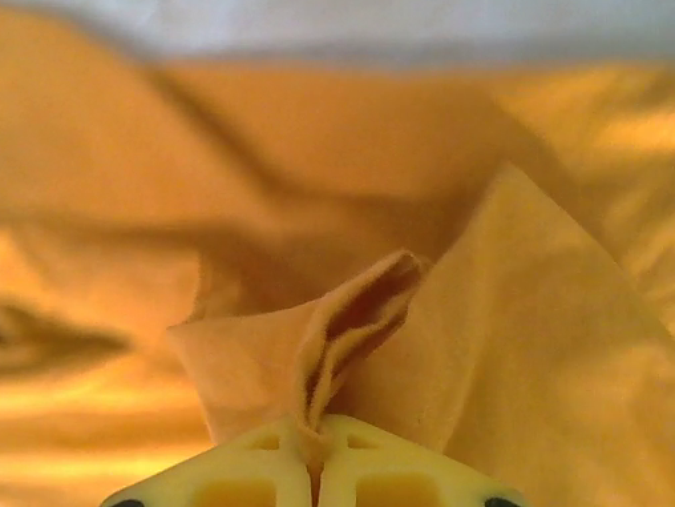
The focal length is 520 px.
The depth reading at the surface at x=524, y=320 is 15.3 centimetres.
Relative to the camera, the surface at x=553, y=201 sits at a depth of 15.8 centimetres.
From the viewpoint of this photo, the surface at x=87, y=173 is 21.7 centimetres away.
